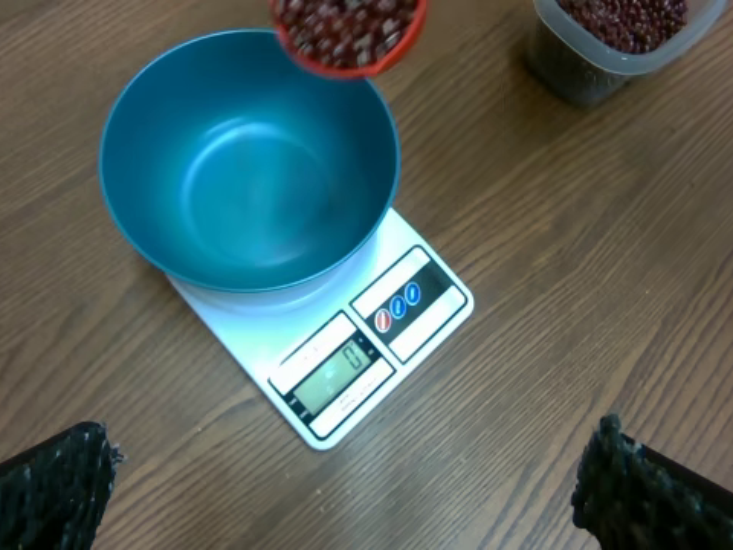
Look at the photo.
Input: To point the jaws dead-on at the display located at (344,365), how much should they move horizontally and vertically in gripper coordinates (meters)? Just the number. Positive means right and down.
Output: -0.007, 0.125
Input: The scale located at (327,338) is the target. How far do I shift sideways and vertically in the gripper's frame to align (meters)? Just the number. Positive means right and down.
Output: -0.018, 0.110
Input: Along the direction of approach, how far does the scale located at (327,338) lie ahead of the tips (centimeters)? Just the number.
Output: 20.7
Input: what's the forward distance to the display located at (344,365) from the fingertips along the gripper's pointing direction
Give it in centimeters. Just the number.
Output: 19.7
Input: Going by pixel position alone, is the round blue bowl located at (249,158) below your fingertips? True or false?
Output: false
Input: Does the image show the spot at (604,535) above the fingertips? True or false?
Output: false
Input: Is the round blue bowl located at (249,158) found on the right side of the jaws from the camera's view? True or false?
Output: false
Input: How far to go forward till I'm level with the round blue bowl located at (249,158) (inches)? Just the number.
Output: 10.8
